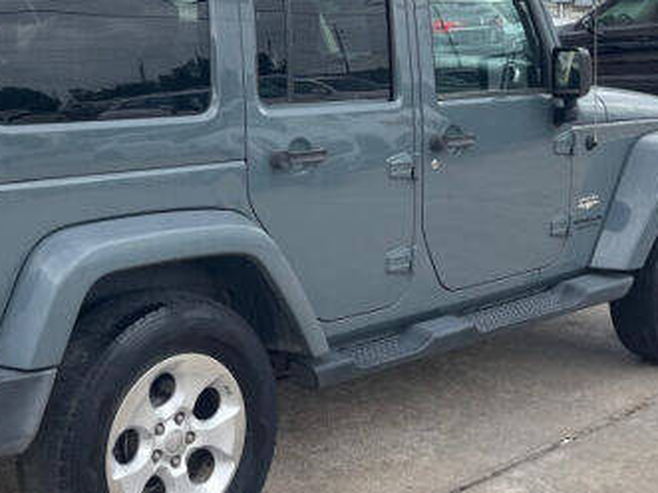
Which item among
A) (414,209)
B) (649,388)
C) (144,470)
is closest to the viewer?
(144,470)

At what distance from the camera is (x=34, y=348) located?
3.03 m

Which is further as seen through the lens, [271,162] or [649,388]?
[649,388]

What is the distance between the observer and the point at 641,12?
49.6 feet

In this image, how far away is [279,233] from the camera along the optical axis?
3.79 meters

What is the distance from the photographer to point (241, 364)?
11.6 ft

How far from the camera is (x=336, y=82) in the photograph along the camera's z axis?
158 inches

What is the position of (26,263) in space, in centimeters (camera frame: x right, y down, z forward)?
(-79, 4, 311)

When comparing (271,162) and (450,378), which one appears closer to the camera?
(271,162)

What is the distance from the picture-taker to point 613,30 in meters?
15.3

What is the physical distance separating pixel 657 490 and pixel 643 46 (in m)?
11.6

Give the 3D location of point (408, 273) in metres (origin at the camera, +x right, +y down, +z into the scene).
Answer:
(0.28, 0.09, 4.30)

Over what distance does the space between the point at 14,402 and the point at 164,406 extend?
516mm

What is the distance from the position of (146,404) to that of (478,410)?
2.01 metres

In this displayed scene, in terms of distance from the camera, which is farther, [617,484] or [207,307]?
[617,484]

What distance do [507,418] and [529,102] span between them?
1260mm

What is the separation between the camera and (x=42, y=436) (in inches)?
125

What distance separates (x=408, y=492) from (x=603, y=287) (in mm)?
1414

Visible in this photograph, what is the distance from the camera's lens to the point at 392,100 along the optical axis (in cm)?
419

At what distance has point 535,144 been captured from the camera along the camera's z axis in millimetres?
4816

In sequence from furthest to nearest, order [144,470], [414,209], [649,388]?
[649,388], [414,209], [144,470]

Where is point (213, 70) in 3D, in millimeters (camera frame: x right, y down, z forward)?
(-346, -528, 3581)

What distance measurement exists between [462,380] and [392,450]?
91 centimetres
